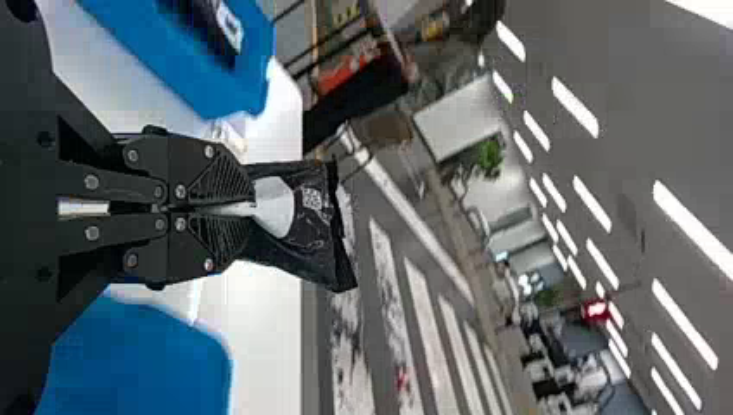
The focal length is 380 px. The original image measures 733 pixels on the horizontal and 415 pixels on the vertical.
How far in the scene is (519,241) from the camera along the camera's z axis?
24.259ft

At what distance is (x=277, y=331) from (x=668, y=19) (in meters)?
3.60

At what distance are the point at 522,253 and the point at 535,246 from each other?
0.27 meters

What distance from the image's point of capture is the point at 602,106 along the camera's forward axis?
421.6 cm

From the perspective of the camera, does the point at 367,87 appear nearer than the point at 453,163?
Yes

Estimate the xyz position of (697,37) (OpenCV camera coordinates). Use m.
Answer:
(2.263, -1.175, 2.592)

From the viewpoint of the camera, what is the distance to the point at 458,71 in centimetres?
197.7

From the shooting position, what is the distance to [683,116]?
3067mm

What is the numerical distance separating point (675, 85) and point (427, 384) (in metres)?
3.12

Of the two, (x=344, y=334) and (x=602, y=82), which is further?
(x=602, y=82)

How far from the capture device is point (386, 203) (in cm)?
435.9

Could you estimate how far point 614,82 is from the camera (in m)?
3.77

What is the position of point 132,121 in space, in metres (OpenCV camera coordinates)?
(-0.252, -0.089, 0.392)

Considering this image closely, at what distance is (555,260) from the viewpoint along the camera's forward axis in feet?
23.62

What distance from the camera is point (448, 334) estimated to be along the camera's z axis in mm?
4227

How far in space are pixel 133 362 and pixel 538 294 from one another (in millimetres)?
7825

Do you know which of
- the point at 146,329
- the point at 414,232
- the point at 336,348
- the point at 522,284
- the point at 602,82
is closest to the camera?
the point at 146,329

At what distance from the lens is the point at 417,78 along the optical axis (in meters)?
1.90

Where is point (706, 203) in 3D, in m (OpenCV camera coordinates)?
(2.951, -0.026, 3.283)

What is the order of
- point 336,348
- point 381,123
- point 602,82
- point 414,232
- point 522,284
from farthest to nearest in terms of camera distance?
point 522,284 → point 414,232 → point 602,82 → point 381,123 → point 336,348

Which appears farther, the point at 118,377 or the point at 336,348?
the point at 336,348

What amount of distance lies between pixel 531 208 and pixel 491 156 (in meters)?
1.28

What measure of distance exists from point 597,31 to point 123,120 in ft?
14.43
